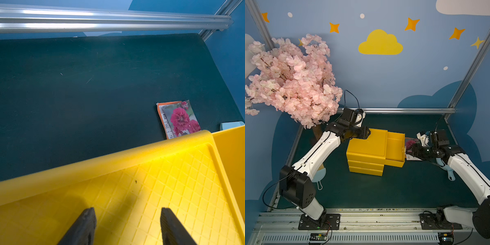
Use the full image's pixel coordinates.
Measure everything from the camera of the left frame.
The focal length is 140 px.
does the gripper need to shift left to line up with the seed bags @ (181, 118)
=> No
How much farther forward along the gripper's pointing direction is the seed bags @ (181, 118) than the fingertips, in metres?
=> Approximately 0.328 metres
